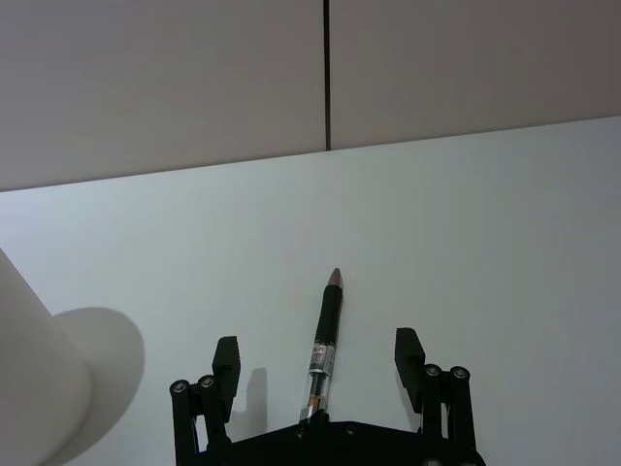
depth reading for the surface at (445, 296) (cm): 24.5
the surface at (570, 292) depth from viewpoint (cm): 24.3
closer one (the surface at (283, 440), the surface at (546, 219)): surface at (283, 440)
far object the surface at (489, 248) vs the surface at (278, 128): surface at (278, 128)
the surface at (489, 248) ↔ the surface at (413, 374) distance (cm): 15.8
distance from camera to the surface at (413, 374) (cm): 14.4
